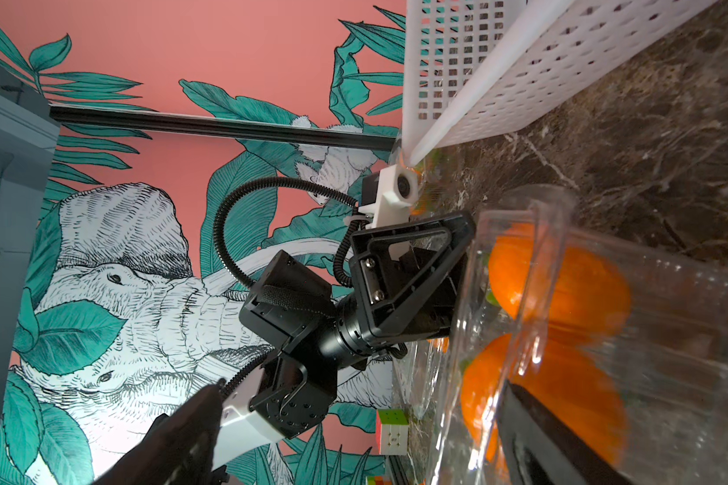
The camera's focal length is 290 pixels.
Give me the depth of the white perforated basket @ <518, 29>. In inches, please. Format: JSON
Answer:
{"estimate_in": 4.3}
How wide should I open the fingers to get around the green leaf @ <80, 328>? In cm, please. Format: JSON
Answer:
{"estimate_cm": 17.5}
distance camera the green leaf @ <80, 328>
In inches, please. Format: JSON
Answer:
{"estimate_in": 29.1}
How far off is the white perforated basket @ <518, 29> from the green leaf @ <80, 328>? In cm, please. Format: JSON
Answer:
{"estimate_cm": 103.0}
